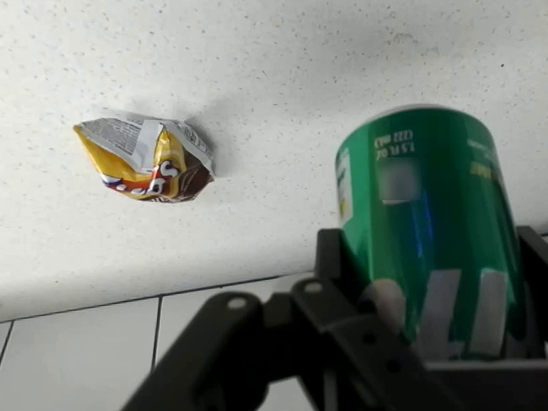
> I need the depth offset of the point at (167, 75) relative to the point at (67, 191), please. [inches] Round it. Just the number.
-4
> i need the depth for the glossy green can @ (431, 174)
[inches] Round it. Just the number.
5
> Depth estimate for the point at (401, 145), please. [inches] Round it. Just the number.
6
